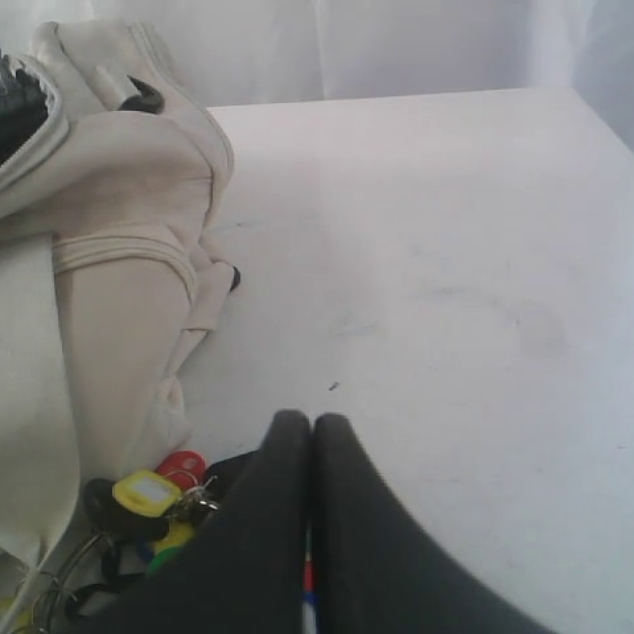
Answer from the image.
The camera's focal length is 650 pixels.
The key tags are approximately 2 centimetres in width.
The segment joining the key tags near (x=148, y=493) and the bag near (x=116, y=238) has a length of 11 centimetres.
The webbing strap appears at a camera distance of 25 centimetres.
